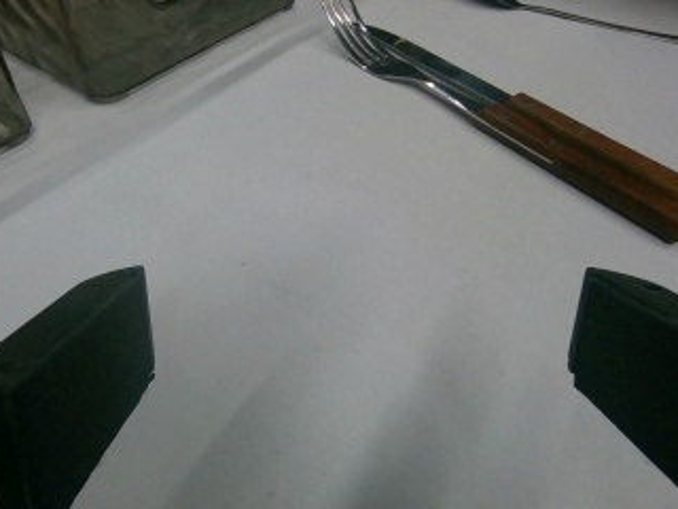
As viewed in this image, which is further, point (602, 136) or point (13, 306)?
point (602, 136)

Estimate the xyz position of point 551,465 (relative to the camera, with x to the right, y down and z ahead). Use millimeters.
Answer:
(60, 59, 131)

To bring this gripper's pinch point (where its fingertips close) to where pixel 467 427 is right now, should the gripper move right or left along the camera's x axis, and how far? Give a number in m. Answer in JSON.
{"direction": "right", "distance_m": 0.033}

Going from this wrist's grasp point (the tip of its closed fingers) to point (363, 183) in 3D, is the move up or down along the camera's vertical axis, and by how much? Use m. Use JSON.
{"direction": "up", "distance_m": 0.037}

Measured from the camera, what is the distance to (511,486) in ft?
0.41

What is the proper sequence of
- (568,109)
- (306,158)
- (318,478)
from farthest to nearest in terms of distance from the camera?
(568,109)
(306,158)
(318,478)

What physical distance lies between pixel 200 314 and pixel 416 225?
0.09 meters

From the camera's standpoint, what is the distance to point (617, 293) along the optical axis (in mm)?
82

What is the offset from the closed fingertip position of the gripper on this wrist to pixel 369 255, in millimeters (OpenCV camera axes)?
(7, -7, 55)

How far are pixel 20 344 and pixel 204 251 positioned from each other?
0.329 ft

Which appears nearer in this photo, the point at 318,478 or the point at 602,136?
the point at 318,478

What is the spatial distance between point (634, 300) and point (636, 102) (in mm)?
238

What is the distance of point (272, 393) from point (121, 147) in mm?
123

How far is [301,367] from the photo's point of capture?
138mm

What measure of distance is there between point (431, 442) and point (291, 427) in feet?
0.13

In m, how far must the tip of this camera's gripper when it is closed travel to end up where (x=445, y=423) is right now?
0.05

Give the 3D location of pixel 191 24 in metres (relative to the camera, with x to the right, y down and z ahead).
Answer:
(-0.071, -0.111, 0.218)

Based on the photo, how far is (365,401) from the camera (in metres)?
0.14

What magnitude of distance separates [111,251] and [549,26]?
1.024 ft

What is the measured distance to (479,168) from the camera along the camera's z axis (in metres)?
0.21

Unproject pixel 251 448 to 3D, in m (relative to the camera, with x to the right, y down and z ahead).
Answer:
(-0.024, 0.052, 0.122)

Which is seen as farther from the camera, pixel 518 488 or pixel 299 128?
pixel 299 128

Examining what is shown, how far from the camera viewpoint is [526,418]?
0.14 metres

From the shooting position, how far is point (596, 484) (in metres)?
0.13

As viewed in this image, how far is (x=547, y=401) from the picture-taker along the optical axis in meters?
0.14

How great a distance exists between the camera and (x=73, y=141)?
0.606ft

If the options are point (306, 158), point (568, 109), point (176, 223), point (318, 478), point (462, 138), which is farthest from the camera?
point (568, 109)
